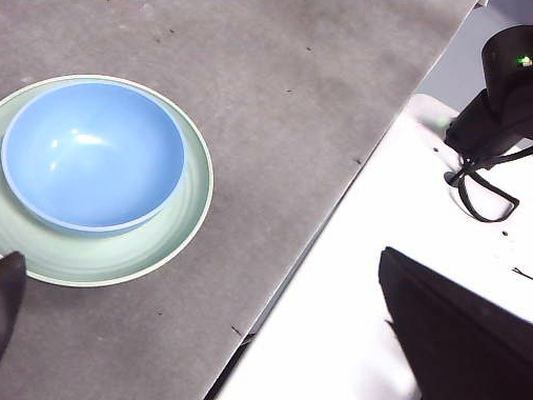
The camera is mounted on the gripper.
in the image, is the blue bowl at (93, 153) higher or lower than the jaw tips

higher

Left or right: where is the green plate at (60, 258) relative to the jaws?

left

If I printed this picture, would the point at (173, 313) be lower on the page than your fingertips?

yes

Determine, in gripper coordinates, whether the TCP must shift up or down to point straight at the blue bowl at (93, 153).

down

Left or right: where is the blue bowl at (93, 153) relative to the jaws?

left

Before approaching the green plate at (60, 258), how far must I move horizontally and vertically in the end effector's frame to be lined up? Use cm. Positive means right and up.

[-10.9, -13.2]

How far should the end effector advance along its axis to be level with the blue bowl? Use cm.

28.5

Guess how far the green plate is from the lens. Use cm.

35.9

